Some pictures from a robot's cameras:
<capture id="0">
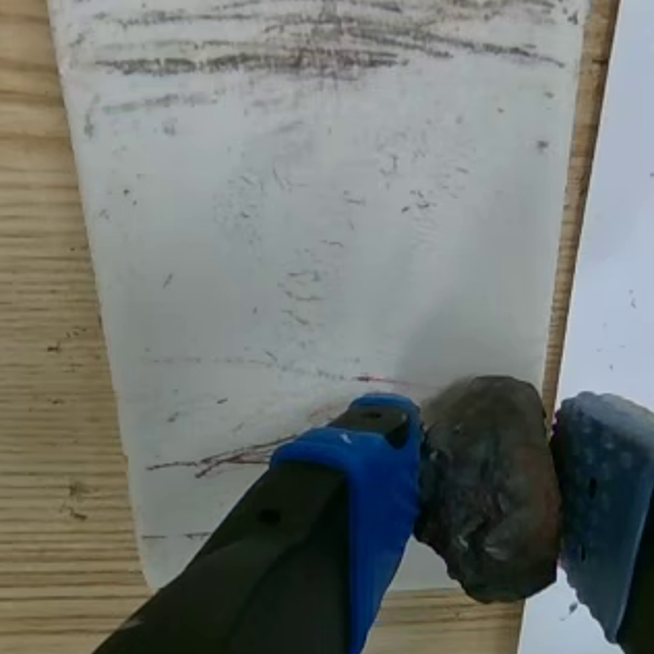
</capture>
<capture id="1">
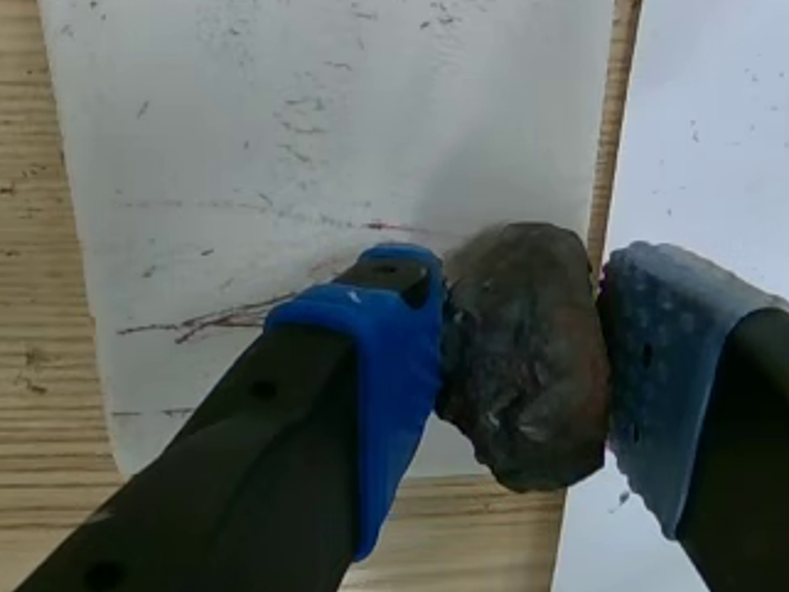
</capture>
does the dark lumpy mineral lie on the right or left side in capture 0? Right.
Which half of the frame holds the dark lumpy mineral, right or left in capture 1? Right.
